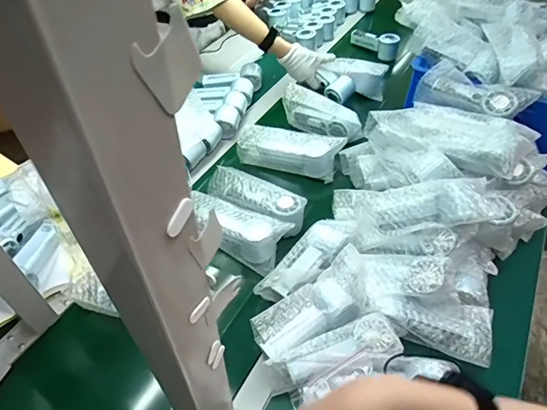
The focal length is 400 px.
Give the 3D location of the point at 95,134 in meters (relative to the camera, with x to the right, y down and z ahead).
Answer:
(-0.051, -0.020, 0.115)

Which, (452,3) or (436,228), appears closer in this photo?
(436,228)

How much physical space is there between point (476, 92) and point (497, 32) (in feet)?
0.486

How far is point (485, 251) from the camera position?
26.68 inches

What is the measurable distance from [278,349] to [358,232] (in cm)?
24.3

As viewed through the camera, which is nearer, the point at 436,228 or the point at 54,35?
the point at 54,35

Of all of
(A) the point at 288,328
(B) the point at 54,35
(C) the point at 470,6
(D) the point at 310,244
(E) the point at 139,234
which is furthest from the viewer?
(C) the point at 470,6

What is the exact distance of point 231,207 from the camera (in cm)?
72.3

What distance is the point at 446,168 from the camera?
0.663m

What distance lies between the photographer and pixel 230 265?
745 mm

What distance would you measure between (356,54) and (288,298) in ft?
2.958

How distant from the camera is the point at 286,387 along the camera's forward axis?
54.5cm

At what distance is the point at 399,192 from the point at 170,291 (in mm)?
528

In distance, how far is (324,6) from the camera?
1296 mm

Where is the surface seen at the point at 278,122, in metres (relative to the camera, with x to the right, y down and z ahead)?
(0.013, -0.197, 0.967)

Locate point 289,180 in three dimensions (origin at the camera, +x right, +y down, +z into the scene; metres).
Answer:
(0.036, -0.054, 0.899)

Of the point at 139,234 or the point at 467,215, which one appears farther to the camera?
the point at 467,215

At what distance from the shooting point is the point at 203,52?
108.1 centimetres

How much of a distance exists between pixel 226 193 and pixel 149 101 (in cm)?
63.5

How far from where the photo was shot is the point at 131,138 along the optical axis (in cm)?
12.7

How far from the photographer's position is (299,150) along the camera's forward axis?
824 mm

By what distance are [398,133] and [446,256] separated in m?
0.256

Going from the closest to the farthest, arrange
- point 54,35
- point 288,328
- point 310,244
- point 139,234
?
point 54,35
point 139,234
point 288,328
point 310,244
